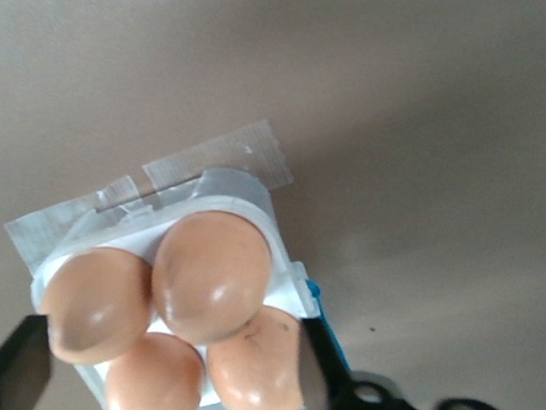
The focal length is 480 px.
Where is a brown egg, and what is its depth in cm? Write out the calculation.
Location: (96, 304)
Edges: (95, 249), (95, 363)
Size in pixels = 363 - 249 = 114 px
True size ≈ 4.1 cm
Distance from the camera = focal length · true size / size in pixels = 480 · 4.1 / 114 = 17.3 cm
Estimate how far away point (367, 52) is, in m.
0.180
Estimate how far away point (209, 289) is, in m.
0.158
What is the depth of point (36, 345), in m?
0.141
